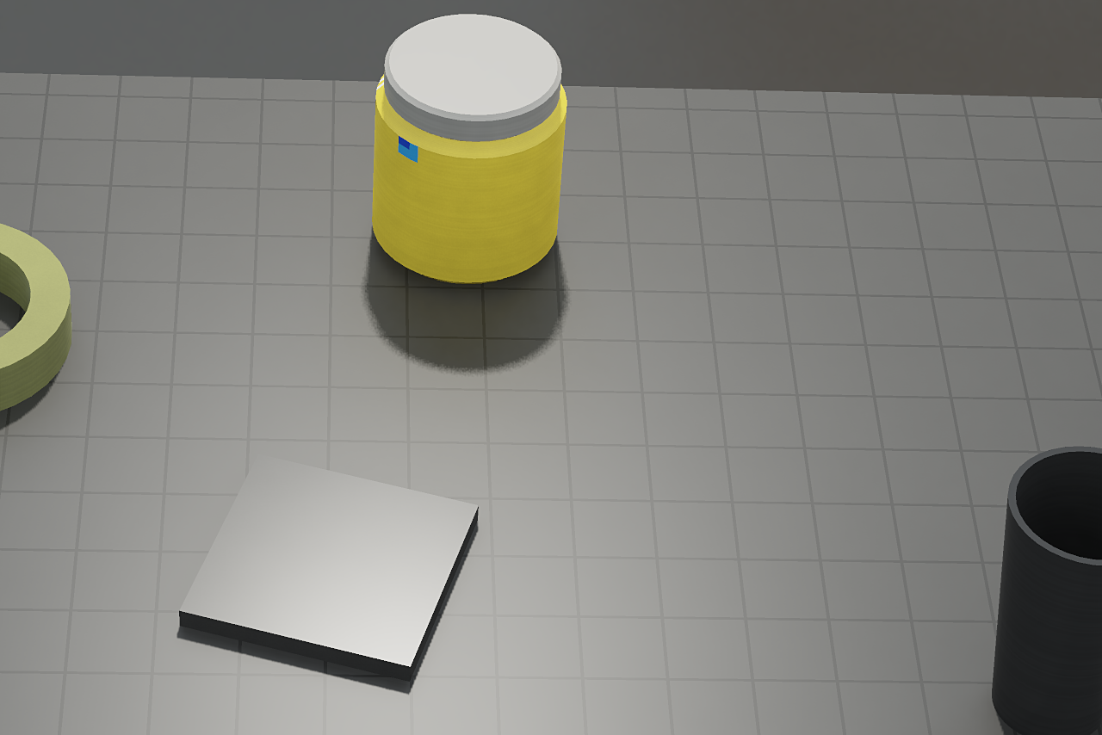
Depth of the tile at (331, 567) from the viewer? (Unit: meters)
1.38
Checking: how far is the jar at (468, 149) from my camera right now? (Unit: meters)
1.48
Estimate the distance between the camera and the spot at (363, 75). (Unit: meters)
3.02
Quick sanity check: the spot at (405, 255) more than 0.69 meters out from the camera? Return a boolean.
true
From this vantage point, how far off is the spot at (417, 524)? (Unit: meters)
1.40
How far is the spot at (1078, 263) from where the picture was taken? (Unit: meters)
1.57
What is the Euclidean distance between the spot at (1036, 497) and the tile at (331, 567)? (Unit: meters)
0.29
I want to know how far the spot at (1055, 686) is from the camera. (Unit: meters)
1.32
